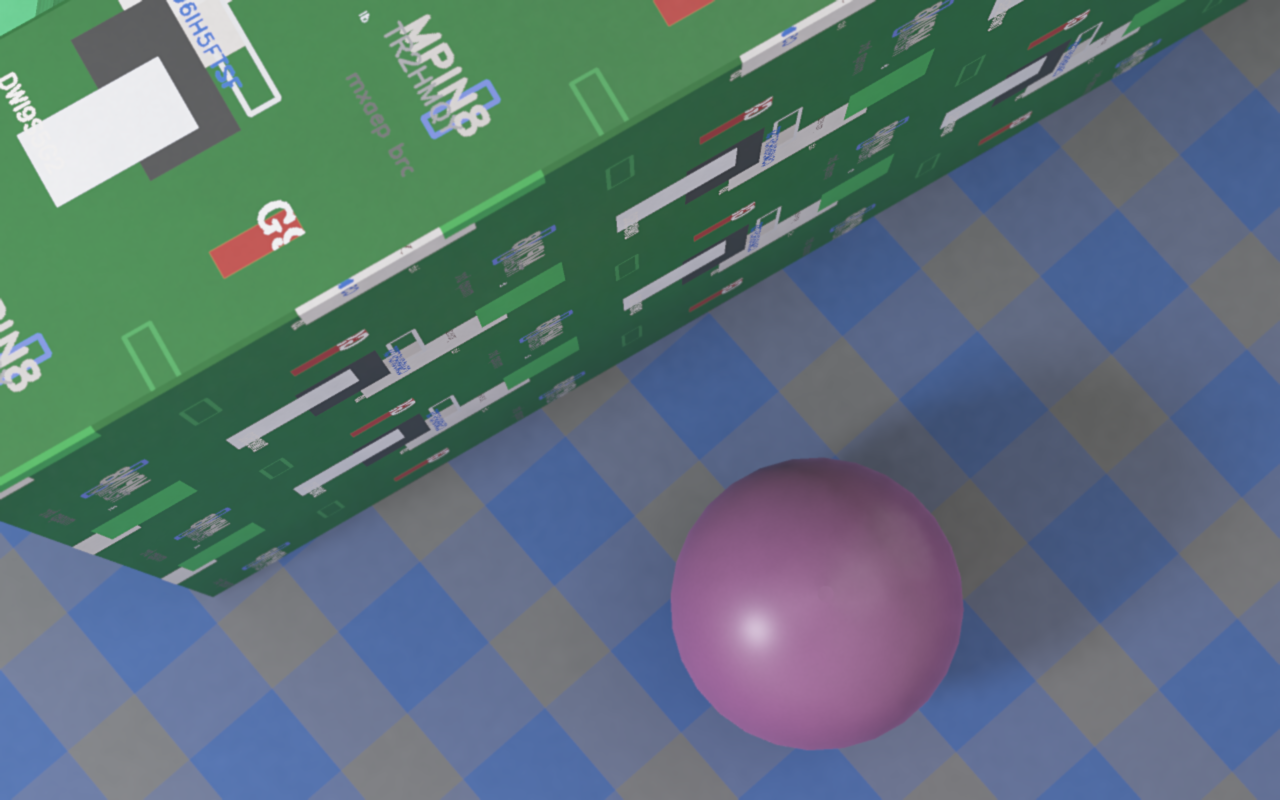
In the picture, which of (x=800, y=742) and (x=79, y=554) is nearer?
(x=800, y=742)

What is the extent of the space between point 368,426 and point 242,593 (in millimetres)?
95

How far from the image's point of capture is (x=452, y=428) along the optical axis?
47.5 cm

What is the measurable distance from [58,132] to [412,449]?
0.152 m

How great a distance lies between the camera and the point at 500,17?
333 millimetres

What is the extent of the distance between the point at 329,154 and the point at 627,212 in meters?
0.064

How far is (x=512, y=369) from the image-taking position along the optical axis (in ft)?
1.481

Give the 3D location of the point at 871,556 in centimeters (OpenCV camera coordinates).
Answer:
(4.3, 2.9, 45.2)

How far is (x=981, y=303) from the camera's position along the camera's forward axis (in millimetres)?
514

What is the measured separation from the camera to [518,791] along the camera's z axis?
501 mm

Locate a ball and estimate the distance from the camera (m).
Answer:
(816, 603), 0.449 m

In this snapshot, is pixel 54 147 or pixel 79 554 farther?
pixel 79 554

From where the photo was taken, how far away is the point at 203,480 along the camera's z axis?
1.289 ft

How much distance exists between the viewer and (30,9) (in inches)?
15.47

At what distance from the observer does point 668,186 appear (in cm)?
37.9

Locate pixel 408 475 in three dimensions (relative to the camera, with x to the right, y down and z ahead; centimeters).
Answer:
(-4.7, 1.5, 49.8)

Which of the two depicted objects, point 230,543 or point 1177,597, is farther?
point 1177,597

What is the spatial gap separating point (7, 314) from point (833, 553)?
17.7 cm
